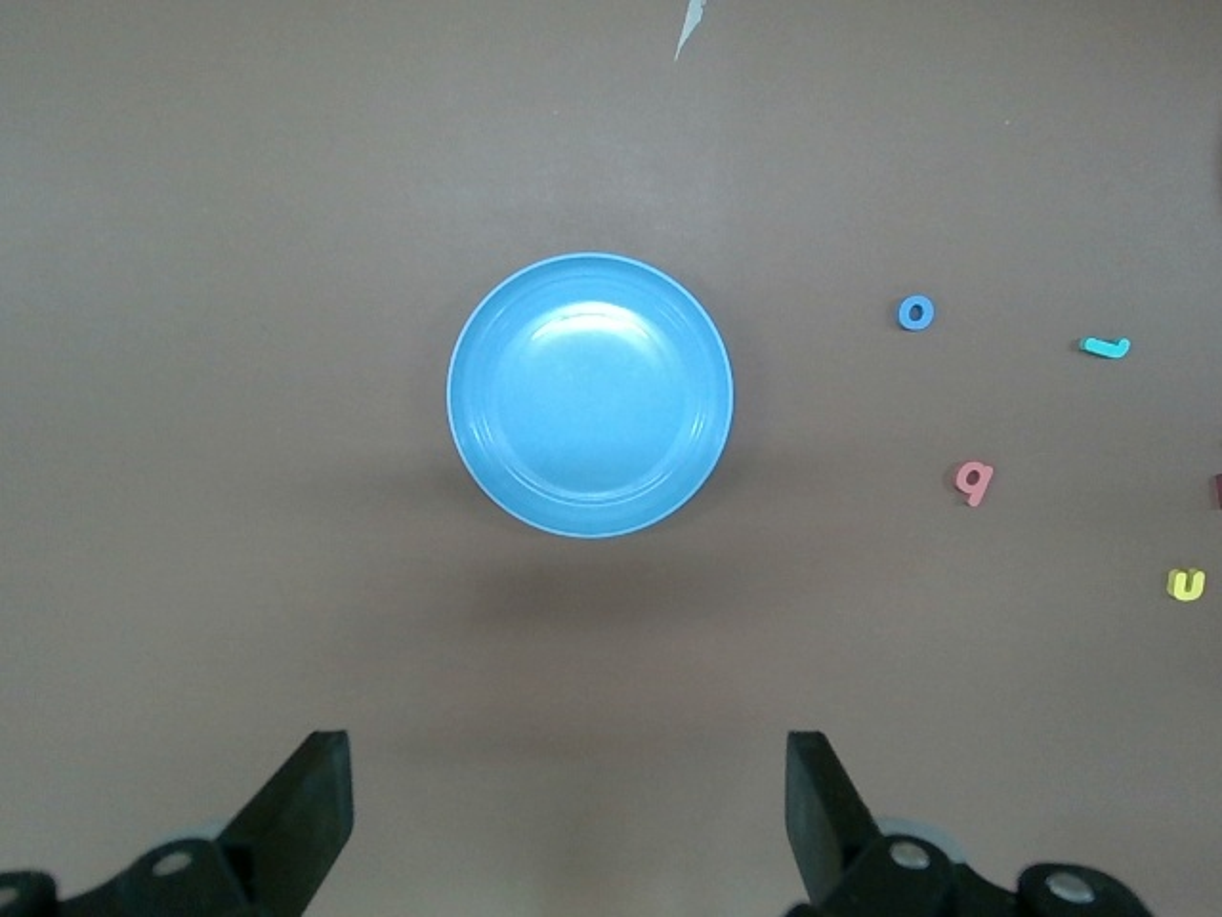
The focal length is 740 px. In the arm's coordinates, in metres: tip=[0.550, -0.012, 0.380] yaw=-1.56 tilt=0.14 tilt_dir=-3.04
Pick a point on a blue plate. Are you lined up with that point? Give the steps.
Blue plate: pixel (592, 386)
Where the gripper would land: (595, 433)
Gap right in the image: about -0.001 m
Gap up in the image: about 0.034 m
Image right, in the arm's axes = (cos(yaw), sin(yaw)) = (cos(-1.56), sin(-1.56)) = (0.011, -1.000)
Image up, in the arm's axes = (-sin(yaw), cos(yaw)) = (1.000, 0.011)
Move = gap right * image right + gap up * image up = -0.001 * (0.011, -1.000) + 0.034 * (1.000, 0.011) = (0.034, 0.001) m
Goal = tip + move = (0.550, -0.012) + (0.034, 0.001) = (0.584, -0.011) m
Distance to move = sqrt(0.034^2 + 0.001^2) = 0.034 m
Lined up (within 0.02 m)? 0.034 >= 0.02, so no
